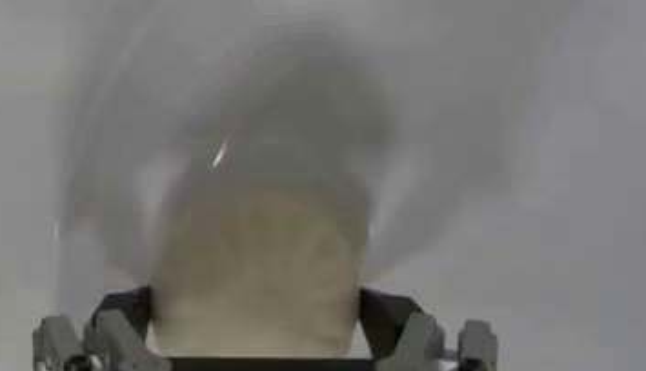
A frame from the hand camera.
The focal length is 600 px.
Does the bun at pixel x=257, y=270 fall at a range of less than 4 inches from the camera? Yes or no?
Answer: No.
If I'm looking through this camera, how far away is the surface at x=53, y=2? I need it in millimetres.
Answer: Around 223 millimetres.
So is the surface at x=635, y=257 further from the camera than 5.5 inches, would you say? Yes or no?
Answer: Yes.
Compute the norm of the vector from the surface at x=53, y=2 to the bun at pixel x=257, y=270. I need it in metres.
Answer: Around 0.135 metres.
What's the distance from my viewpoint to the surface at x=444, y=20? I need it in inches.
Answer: Around 9.4 inches.
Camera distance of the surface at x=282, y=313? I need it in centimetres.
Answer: Around 23.1 centimetres.
